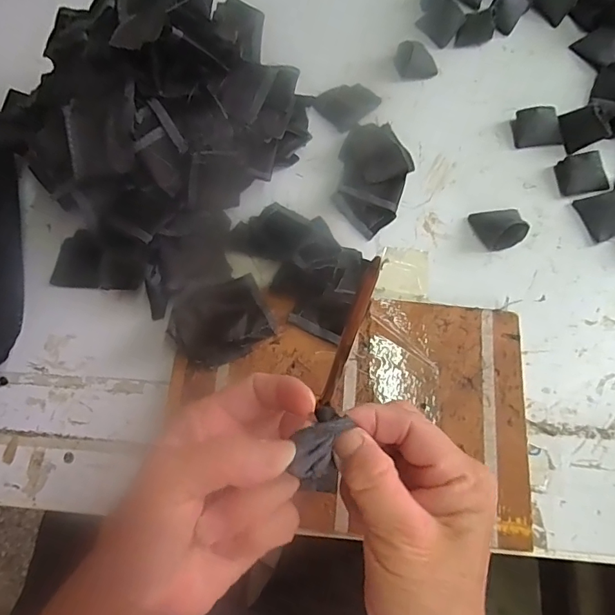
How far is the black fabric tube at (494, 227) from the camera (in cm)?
40.1
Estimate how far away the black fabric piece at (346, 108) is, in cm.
45.9
